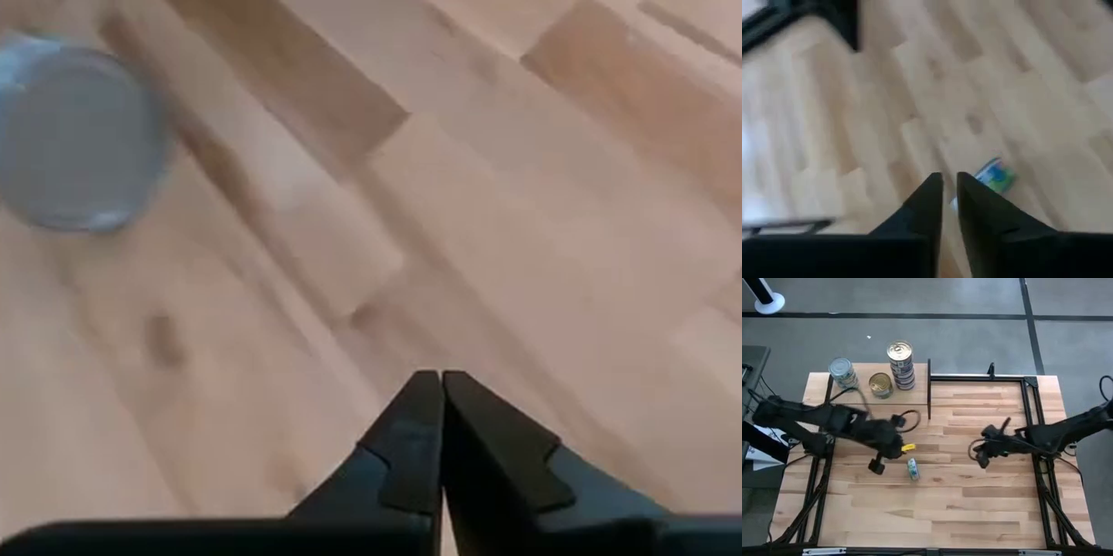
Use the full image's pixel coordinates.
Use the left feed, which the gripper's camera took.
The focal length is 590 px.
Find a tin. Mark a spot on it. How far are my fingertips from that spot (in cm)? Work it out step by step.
Where the fingertips would meet: pixel (449, 395), depth: about 10.9 cm
Tin: pixel (62, 133), depth: about 26.5 cm
Ahead = object depth - fingertip depth = 26.5 - 10.9 = 15.6 cm
Right of the fingertips: about -16.1 cm
Down from the fingertips: about -9.3 cm
Total distance = sqrt(ahead^2 + right^2 + down^2) = sqrt(15.6^2 + (-16.1)^2 + (-9.3)^2) = 24.3 cm
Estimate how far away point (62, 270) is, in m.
0.31
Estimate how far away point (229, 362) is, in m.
0.25
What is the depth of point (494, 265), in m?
0.22
